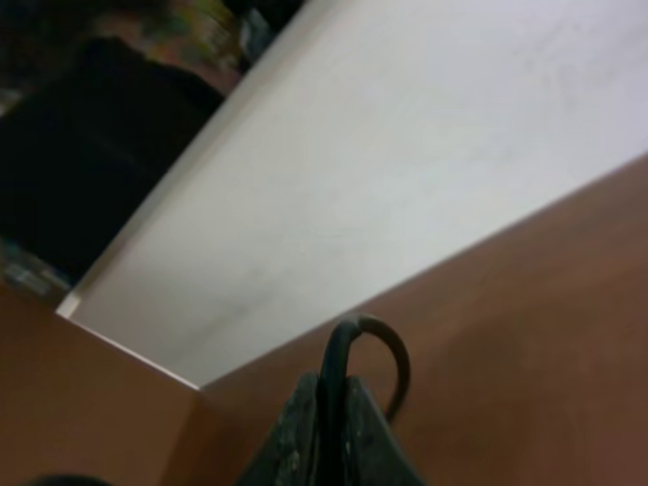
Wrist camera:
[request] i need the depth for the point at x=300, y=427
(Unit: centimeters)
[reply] The point at x=300, y=427 has a depth from the camera of 6.9 cm.
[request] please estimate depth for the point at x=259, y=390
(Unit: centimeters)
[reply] From the viewpoint of this photo, the point at x=259, y=390 is 88.9 cm away.
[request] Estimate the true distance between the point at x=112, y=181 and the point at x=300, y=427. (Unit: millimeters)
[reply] Between the point at x=112, y=181 and the point at x=300, y=427, the distance is 1332 mm.
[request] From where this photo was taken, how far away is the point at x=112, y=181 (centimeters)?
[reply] The camera is separated from the point at x=112, y=181 by 124.6 cm.
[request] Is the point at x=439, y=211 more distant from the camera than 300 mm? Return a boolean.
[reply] true
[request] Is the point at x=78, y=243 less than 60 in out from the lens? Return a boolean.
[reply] true
